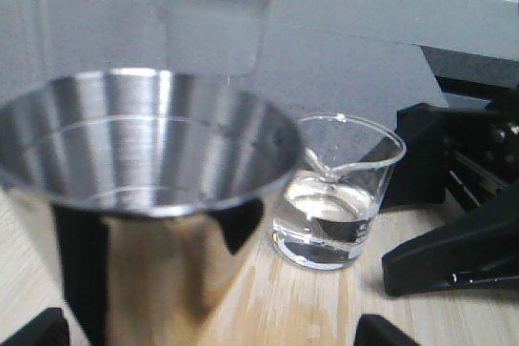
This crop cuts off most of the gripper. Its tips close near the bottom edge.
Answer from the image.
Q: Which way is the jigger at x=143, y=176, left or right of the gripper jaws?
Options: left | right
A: left
